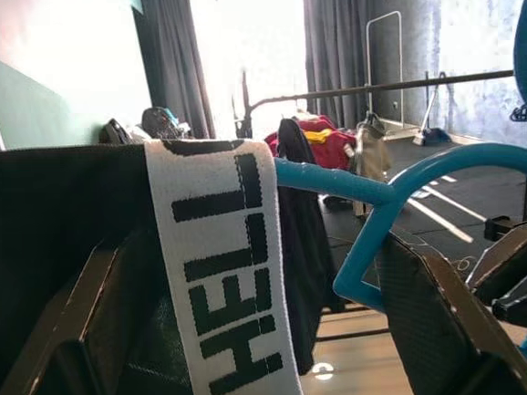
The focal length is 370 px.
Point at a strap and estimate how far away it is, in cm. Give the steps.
Pixel: (213, 188)
Edges: (168, 279), (281, 265)
Span in the image = sqrt((281 - 168)^2 + (279 - 265)^2) = 114 px
Physical span: about 2.8 cm
Depth = focal length * physical span / span in the image = 370 * 2.8 / 114 = 9.1 cm
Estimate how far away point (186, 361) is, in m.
0.09
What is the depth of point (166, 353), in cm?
9.7
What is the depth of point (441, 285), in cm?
7.3
